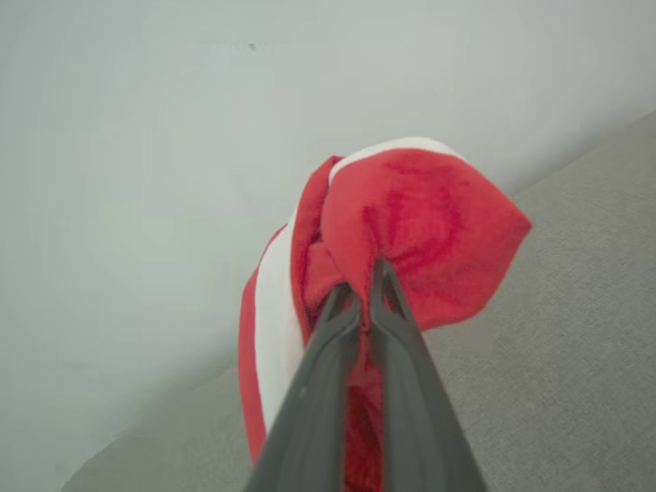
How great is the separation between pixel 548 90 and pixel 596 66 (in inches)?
3.77

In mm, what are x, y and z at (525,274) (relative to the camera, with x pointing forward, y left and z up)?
(304, -190, -28)

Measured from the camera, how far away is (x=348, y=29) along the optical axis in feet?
1.04

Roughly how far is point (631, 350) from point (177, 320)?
482 mm

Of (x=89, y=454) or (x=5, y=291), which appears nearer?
(x=5, y=291)

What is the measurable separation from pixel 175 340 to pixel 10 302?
180 mm

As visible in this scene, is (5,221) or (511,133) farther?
(511,133)

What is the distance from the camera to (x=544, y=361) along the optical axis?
246 mm

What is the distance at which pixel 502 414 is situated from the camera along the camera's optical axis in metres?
0.23

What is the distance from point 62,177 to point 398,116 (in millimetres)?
348

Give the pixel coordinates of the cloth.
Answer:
(403, 226)

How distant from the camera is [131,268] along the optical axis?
1.283 ft

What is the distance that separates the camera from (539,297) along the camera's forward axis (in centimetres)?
28.2

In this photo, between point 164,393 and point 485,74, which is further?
point 164,393

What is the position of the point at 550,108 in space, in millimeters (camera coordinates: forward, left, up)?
(464, -337, 209)

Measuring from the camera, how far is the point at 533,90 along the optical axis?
17.06 inches

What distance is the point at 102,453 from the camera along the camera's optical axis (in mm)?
381

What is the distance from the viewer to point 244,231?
1.348 ft
